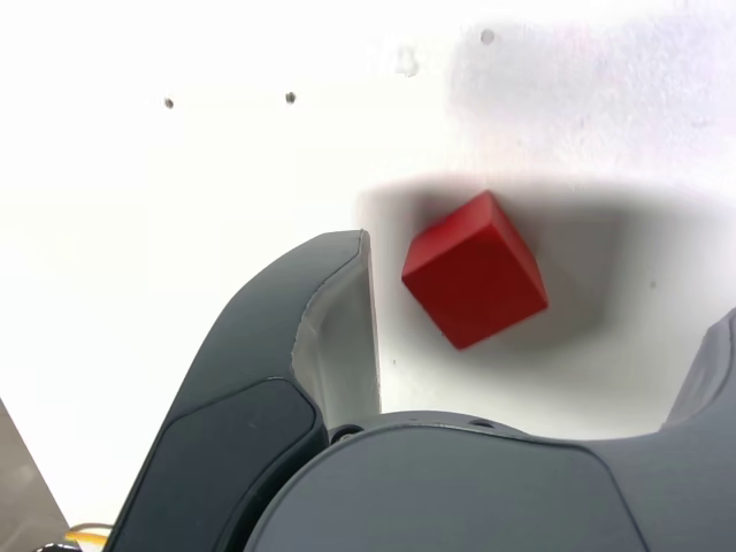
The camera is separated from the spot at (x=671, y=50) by 15 centimetres.
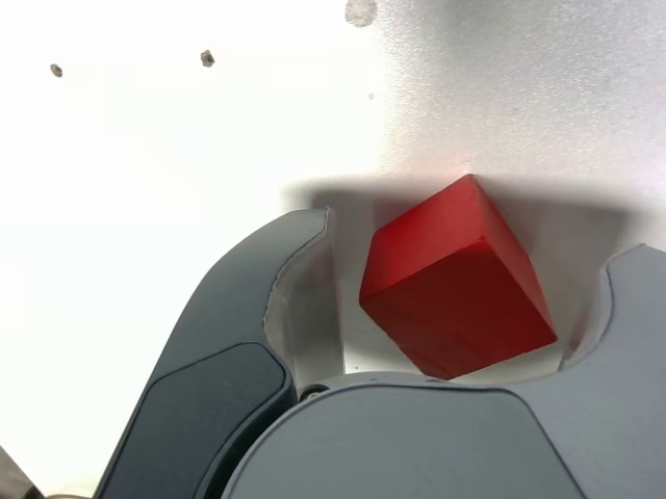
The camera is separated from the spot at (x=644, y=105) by 11 centimetres.
